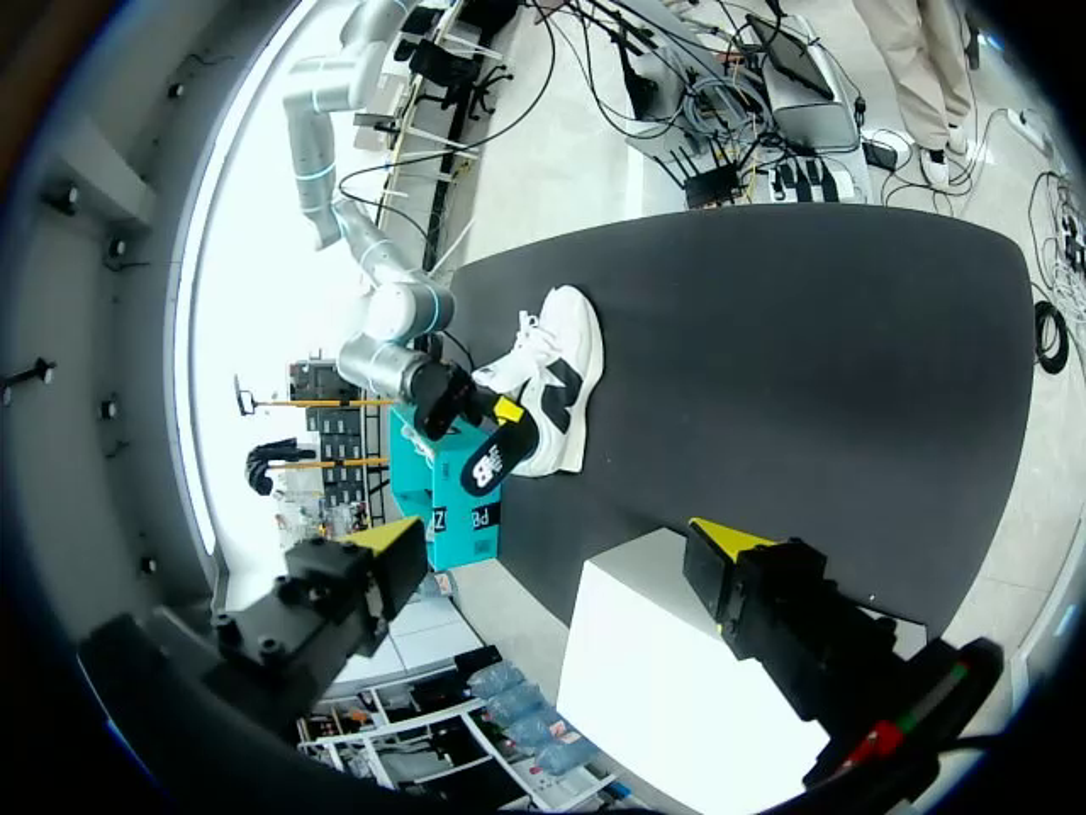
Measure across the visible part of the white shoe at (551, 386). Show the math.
Actual size ≈ 24.6 cm
Edges: (521, 313), (583, 462)
Apparent size = √((583 − 521)² + (462 − 313)²) = 161 px
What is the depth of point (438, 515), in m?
0.665
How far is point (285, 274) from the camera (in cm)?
241.1
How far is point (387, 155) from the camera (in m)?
2.598
